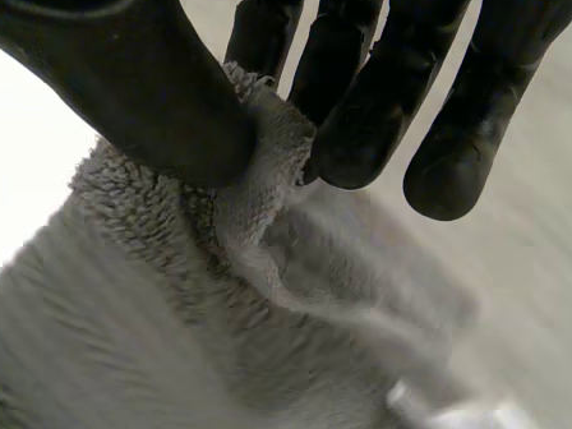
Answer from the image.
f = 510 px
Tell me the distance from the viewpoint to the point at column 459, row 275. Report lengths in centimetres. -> 55.4 centimetres
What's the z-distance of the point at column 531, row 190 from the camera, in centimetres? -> 52.3 centimetres
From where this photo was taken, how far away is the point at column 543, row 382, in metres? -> 0.519 metres
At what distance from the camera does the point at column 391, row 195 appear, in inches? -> 23.0 inches
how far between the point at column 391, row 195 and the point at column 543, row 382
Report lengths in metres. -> 0.253 metres
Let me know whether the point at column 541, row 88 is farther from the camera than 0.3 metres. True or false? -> true
